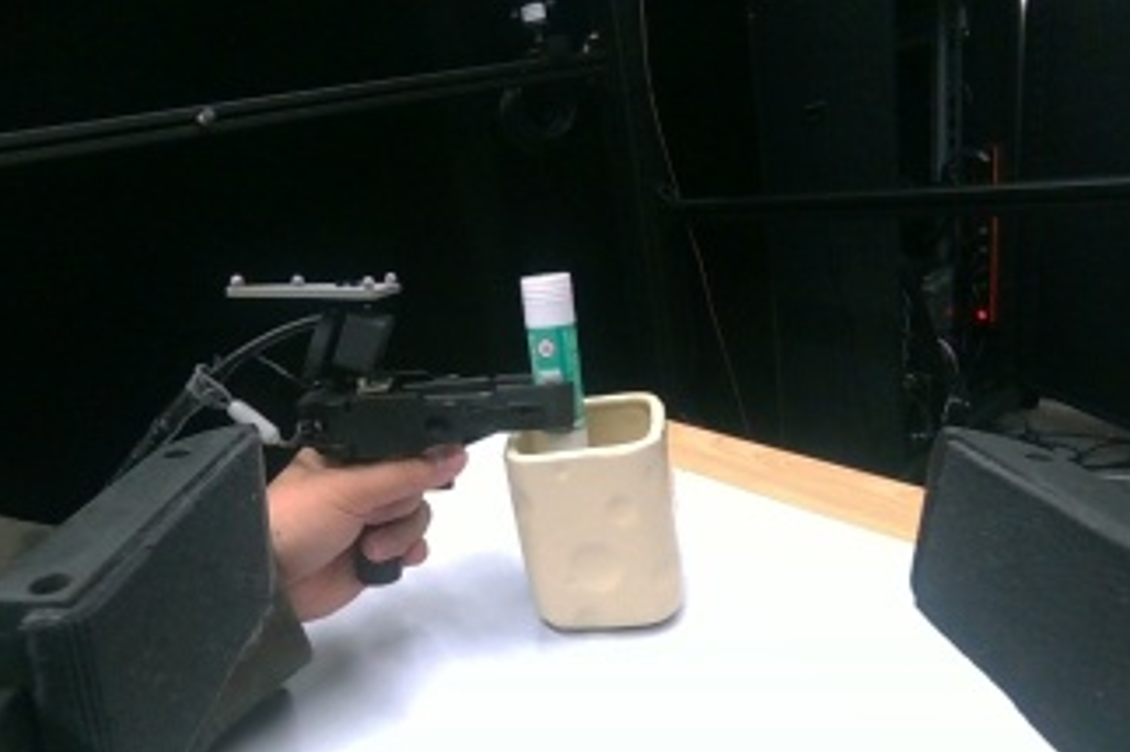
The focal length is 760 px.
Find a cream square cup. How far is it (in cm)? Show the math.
Pixel: (592, 491)
Opposite edges: (519, 522), (672, 505)
Size in the image = sqrt((672 - 519)^2 + (522 - 505)^2) = 154 px
Real size ≈ 7.8 cm
Depth = focal length * real size / size in the image = 760 * 7.8 / 154 = 38.5 cm
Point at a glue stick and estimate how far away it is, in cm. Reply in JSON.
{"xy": [551, 285], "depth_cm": 38.7}
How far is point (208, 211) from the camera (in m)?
1.16
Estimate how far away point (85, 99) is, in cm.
104.7
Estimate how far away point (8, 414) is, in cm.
104.5
